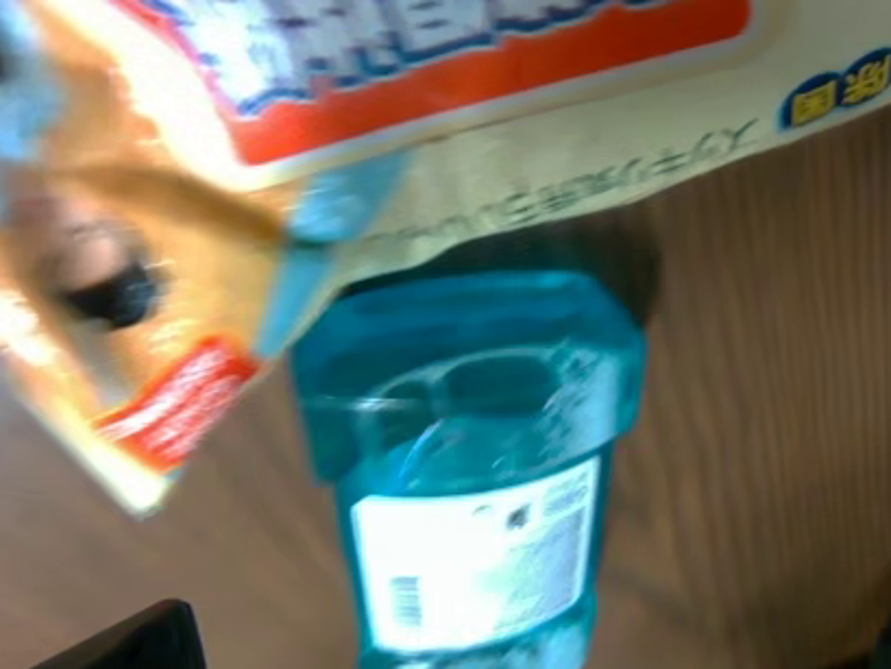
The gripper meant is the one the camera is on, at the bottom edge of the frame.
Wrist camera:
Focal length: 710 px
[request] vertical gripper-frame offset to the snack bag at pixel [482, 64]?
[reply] Up by 7 centimetres
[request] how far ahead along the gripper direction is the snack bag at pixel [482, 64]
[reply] 4 centimetres
